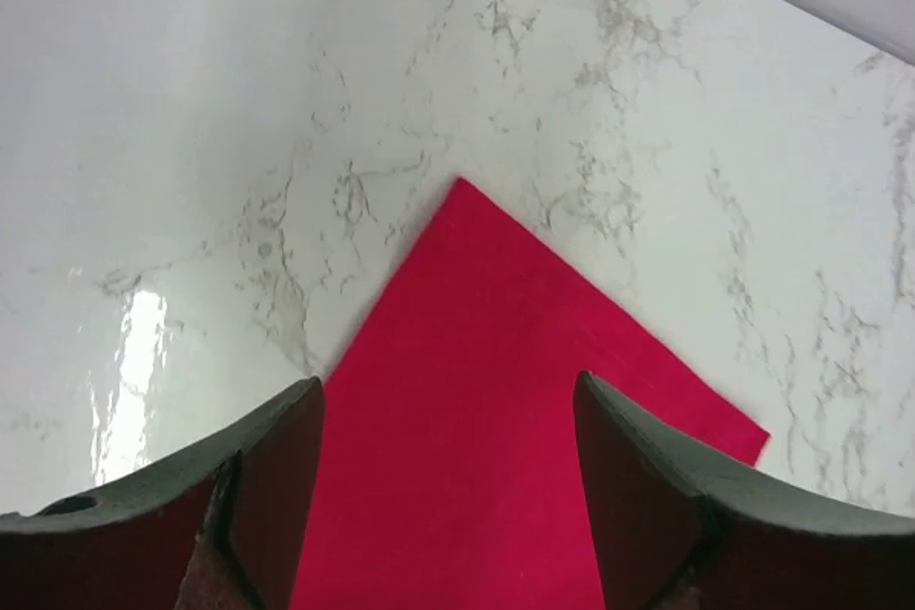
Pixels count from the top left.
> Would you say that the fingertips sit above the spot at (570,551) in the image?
Yes.
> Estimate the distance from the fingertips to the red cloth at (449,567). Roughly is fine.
Around 11 cm.
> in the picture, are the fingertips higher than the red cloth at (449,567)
Yes.
